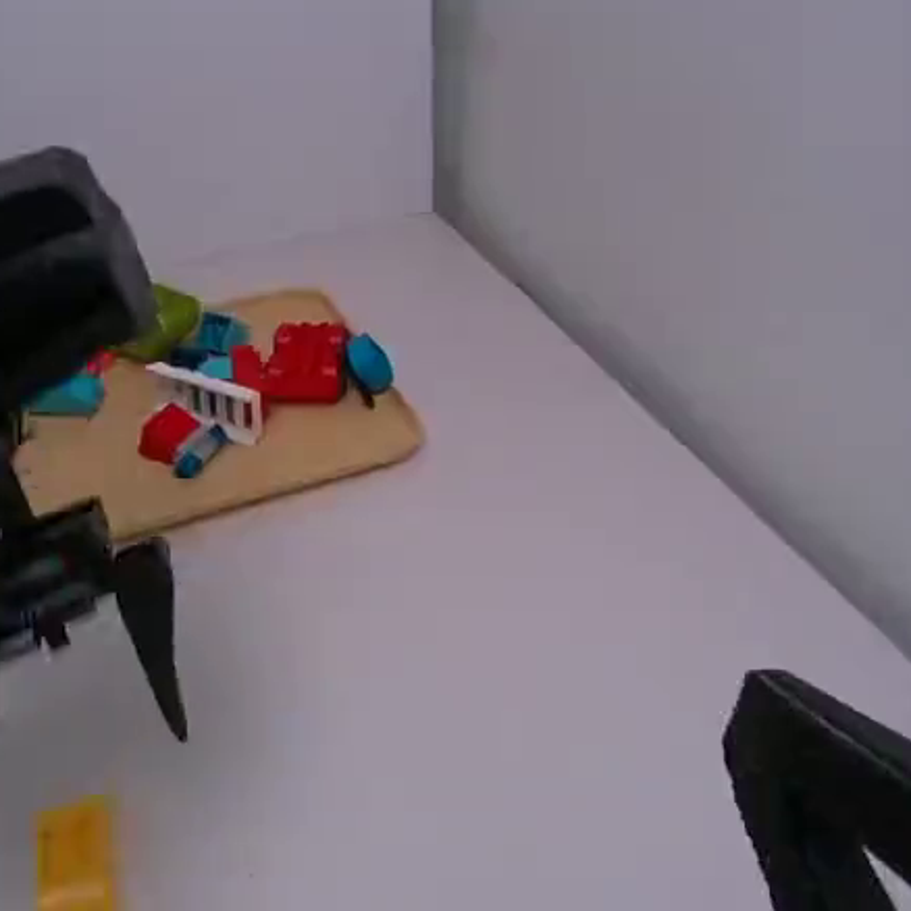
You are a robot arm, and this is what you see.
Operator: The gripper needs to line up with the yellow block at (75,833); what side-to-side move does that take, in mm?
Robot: My estimate is 119 mm left.
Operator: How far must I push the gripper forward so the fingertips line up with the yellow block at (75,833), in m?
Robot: Approximately 0.174 m.
